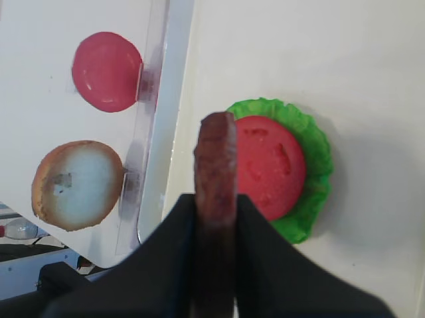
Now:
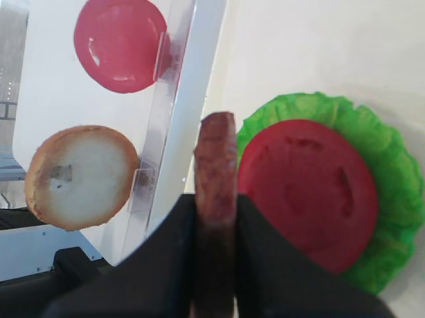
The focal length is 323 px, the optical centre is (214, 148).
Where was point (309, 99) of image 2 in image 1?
[256, 103]
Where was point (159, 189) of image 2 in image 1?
[145, 187]
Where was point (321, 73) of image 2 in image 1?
[263, 85]
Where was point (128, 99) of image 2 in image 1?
[108, 119]
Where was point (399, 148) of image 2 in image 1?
[313, 127]
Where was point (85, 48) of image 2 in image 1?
[81, 78]
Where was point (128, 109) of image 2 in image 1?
[109, 128]
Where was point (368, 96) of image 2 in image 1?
[293, 98]
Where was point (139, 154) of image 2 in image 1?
[123, 163]
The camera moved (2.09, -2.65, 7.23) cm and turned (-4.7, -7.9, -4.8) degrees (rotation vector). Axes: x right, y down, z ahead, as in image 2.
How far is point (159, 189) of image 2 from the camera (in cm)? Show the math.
Same point in image 1: (145, 187)
Lens distortion: small
Without the rotation = (145, 187) rotated by (4.7, 7.9, 4.8) degrees = (189, 156)
Shift in y = 156 - 189 = -33 px
Pixels from centre = 156 - 148 = 8 px
Depth = (focal length · move down - pixels from centre · move ahead) / shift = (323 · (-2.65) - 8 · 7.23) / (-33) = (-855.95 - 57.84) / (-33) = -913.79 / (-33) = 27.7 cm
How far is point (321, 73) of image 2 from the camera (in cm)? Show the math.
Same point in image 1: (263, 85)
Lens distortion: small
Without the rotation = (263, 85) rotated by (4.7, 7.9, 4.8) degrees = (318, 61)
Shift in y = 61 - 73 = -12 px
Pixels from centre = 61 - 148 = -87 px
Depth = (focal length · move down - pixels from centre · move ahead) / shift = (323 · (-2.65) - (-87) · 7.23) / (-12) = (-855.95 - (-629.01)) / (-12) = -226.94 / (-12) = 18.9 cm
